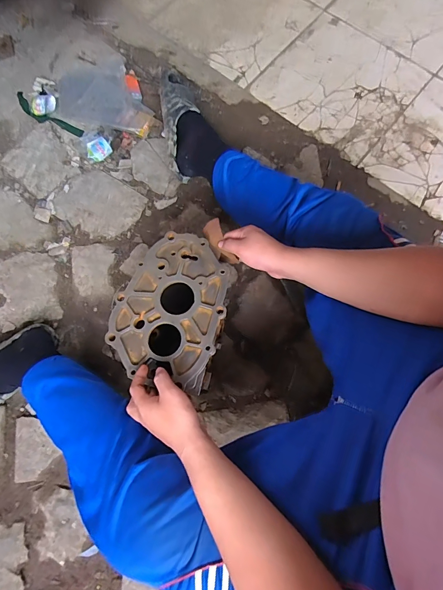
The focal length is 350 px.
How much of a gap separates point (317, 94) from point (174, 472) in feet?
3.461

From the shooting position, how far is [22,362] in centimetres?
73.0

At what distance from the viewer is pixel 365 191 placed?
3.102 feet

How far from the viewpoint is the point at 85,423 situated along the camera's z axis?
58.1cm

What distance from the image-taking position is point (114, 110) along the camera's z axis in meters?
0.991

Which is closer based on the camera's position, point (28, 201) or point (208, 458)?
point (208, 458)

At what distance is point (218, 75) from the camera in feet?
3.355

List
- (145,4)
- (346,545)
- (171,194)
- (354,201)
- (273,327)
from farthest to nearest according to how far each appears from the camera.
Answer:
(145,4), (171,194), (273,327), (354,201), (346,545)

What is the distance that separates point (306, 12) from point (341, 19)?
0.379ft

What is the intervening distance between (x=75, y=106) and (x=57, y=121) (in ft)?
0.224

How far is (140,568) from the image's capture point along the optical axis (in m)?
0.438

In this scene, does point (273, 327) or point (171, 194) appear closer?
point (273, 327)

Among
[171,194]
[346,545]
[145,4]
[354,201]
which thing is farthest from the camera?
[145,4]

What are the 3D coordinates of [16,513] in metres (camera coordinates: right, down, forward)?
(-0.463, 0.493, 0.779)

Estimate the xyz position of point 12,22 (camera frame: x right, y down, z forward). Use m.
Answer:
(-0.642, -0.840, 1.064)

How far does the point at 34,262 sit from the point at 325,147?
0.855 m

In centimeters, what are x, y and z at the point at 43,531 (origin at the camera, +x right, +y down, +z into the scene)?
(-39.7, 52.8, 77.1)

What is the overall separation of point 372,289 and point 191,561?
427mm

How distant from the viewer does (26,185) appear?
0.959 meters

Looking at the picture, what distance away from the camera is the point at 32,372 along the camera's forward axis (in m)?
0.692

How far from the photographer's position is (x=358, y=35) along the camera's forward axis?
1.074m

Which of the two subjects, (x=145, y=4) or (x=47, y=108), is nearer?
(x=47, y=108)

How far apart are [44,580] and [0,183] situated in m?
0.984
